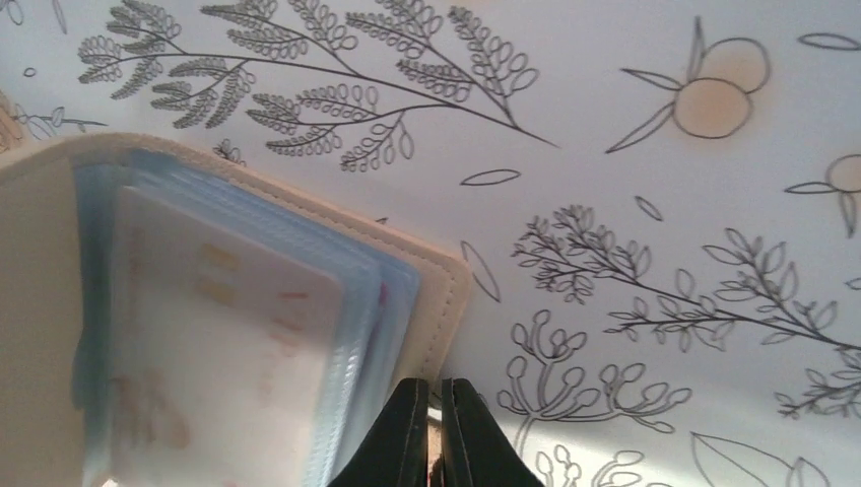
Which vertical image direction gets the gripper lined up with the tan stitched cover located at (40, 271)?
up
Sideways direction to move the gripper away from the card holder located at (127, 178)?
right
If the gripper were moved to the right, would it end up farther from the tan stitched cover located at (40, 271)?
yep
